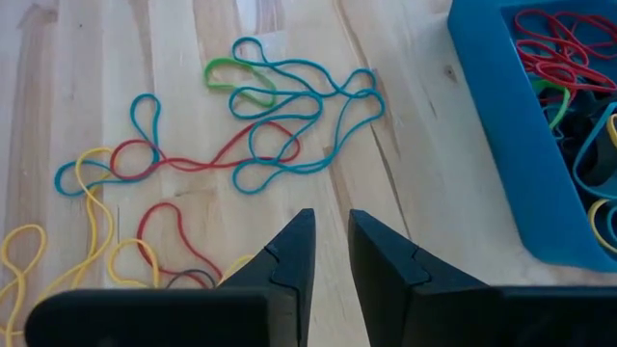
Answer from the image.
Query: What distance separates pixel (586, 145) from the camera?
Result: It's 0.215 m away.
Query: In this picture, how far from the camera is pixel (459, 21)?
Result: Approximately 0.268 m.
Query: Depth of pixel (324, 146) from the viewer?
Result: About 0.254 m.
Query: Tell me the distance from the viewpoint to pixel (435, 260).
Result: Somewhere near 0.070 m.
